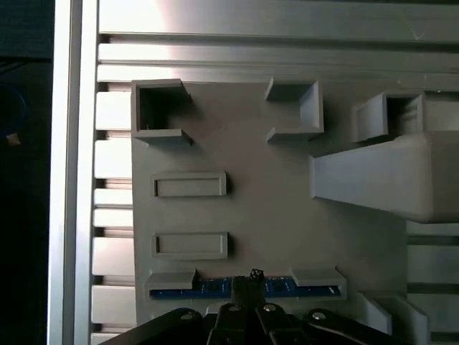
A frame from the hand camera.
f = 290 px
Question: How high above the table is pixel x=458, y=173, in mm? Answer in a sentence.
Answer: Relative to the table, the height of pixel x=458, y=173 is 145 millimetres.

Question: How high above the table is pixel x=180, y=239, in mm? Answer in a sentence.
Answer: Measured up from the table, pixel x=180, y=239 is at 15 millimetres.

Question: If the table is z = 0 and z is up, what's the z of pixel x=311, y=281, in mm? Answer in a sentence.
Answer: Measured up from the table, pixel x=311, y=281 is at 30 millimetres.

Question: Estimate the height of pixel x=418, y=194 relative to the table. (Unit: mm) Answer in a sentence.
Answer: Relative to the table, the height of pixel x=418, y=194 is 143 millimetres.

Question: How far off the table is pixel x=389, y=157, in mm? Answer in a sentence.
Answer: Relative to the table, the height of pixel x=389, y=157 is 128 millimetres.

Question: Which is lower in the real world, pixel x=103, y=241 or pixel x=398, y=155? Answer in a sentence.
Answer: The one that's lower is pixel x=103, y=241.

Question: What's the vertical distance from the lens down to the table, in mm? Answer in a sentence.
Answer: The lens's height over the table is 231 millimetres.

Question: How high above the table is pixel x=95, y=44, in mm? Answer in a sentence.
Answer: Measured up from the table, pixel x=95, y=44 is at 0 millimetres.

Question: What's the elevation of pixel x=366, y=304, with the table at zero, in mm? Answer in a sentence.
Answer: Pixel x=366, y=304 is 19 millimetres above the table.

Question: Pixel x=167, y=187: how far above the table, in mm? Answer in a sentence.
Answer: Pixel x=167, y=187 is 16 millimetres above the table.

